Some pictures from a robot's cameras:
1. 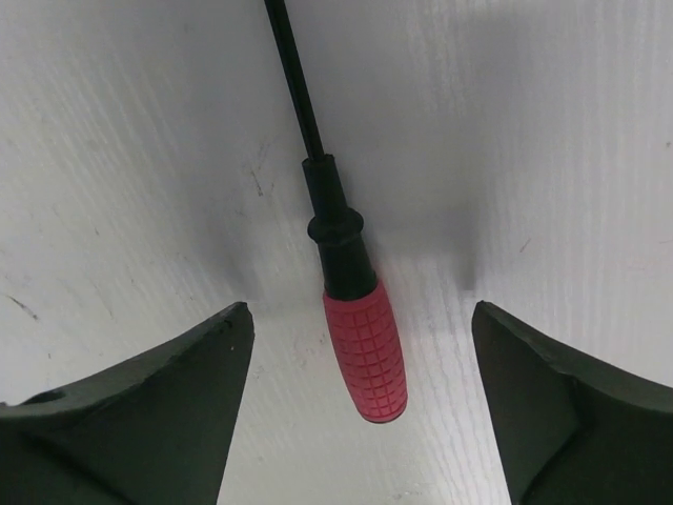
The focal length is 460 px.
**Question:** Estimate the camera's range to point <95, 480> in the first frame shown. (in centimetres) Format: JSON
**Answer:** {"answer_cm": 6.7}

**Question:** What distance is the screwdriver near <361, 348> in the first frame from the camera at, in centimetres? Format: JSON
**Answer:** {"answer_cm": 14.2}

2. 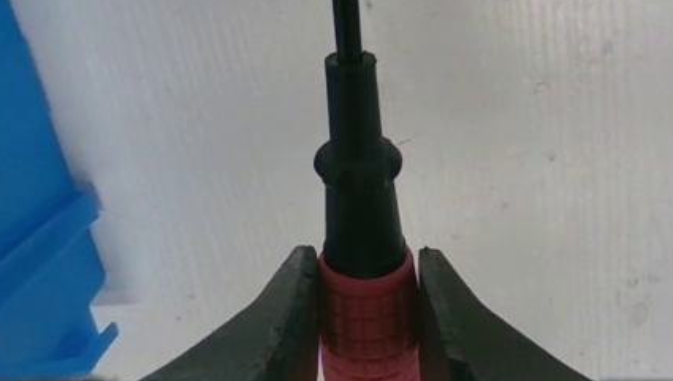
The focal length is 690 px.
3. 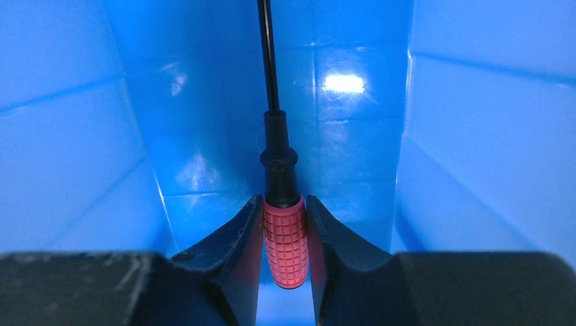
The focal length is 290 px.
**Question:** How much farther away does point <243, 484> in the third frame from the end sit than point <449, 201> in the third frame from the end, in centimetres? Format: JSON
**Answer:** {"answer_cm": 9.3}

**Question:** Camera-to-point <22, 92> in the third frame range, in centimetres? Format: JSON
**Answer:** {"answer_cm": 7.8}

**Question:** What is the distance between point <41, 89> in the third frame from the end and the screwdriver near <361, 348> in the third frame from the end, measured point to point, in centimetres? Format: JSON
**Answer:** {"answer_cm": 11.3}

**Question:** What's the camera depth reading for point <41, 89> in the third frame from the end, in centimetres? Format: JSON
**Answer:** {"answer_cm": 12.2}

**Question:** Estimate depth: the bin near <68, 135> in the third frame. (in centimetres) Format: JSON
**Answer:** {"answer_cm": 9.3}

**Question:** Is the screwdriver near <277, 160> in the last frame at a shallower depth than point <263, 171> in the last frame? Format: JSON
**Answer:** {"answer": true}

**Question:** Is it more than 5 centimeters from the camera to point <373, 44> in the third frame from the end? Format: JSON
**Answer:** {"answer": true}

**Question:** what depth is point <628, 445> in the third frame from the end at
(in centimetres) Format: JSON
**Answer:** {"answer_cm": 5.9}

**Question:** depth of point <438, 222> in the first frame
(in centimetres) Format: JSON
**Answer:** {"answer_cm": 13.8}

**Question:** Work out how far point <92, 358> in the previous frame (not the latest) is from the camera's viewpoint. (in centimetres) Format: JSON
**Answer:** {"answer_cm": 33.6}

